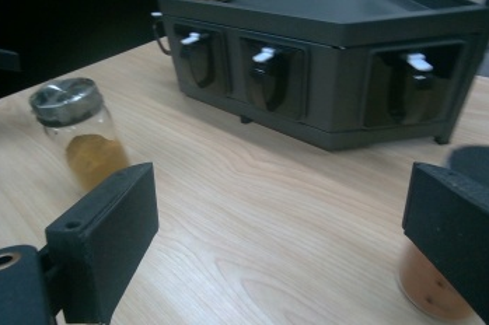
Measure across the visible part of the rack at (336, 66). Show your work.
True span ≈ 36.5 cm
Opposite edges: (175, 69), (478, 69)
Span in pixels = 478 - 175 = 303 px
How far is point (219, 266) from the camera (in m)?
0.23
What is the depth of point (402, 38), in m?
0.25
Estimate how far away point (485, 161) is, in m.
0.17
